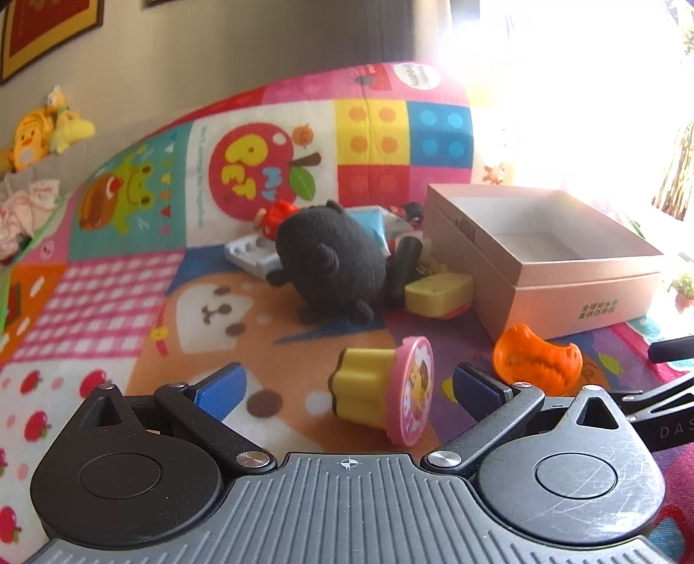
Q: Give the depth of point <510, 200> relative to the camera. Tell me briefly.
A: About 14.1in.
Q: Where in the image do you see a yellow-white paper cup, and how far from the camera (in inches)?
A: I can't spot any yellow-white paper cup.
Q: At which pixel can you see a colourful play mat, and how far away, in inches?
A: <130, 282>, 12.4in
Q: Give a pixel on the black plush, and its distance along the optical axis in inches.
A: <332, 264>, 8.4in
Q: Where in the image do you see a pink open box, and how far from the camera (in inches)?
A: <564, 284>, 7.4in
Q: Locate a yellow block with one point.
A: <438, 293>
